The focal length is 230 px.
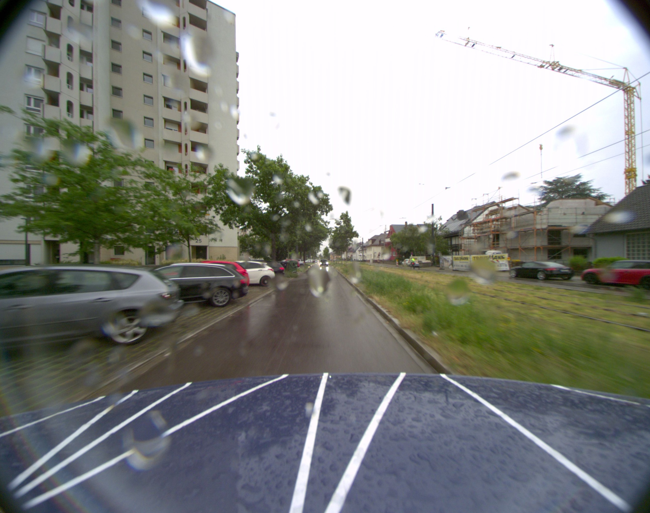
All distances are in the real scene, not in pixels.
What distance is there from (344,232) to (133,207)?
20266 mm

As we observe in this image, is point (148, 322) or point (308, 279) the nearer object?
point (148, 322)

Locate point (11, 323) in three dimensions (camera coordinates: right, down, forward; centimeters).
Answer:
(-462, 94, 335)

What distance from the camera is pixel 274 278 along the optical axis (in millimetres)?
13836

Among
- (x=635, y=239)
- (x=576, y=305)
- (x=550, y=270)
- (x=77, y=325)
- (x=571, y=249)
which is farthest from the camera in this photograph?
(x=571, y=249)

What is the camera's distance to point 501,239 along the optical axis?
32.3 m

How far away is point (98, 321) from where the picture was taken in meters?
3.85

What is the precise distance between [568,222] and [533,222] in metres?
3.73

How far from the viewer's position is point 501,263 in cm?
2426

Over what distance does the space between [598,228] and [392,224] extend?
5328 centimetres

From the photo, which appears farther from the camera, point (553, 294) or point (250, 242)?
point (250, 242)

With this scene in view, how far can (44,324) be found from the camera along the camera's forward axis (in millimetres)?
3514

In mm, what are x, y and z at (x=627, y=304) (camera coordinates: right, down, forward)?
(10161, 1549, 7710)

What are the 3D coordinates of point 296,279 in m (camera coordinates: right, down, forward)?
(-2.58, 1.71, 19.40)

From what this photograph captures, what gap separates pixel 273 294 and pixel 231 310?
12.4 ft

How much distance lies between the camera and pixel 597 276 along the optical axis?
1281cm

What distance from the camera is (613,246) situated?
63.8ft

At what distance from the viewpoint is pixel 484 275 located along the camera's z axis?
2183 centimetres

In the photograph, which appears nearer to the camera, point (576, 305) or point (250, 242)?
point (576, 305)

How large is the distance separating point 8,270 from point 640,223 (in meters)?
51.7

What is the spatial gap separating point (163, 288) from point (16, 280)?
1.86 meters

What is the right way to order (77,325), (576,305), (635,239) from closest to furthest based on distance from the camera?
(77,325) → (576,305) → (635,239)

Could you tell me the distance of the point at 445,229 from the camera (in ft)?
135
